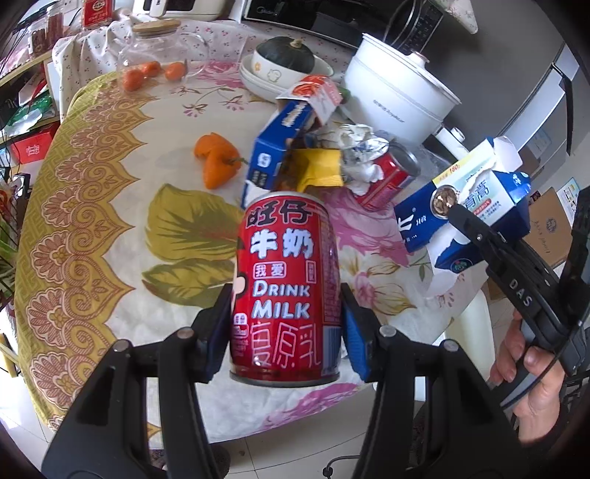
Depth-wise, of the upright red milk can located at (291, 279) and the flowered table located at (110, 206), the nearer is the upright red milk can.
Of the yellow wrapper located at (320, 169) and the point at (356, 360), the one farther from the camera is the yellow wrapper located at (320, 169).
The point at (290, 109) lies at roughly 0.189 m from the camera.
Looking through the camera, the point at (110, 283) is about 0.147 m away.
The z-distance from the camera to the blue snack box located at (272, 147) is 0.156 m.
The distance between the lens and the point at (228, 94) is 0.328 m.
Of the two, the point at (209, 227) and the point at (279, 154), the one nearest the camera is the point at (279, 154).
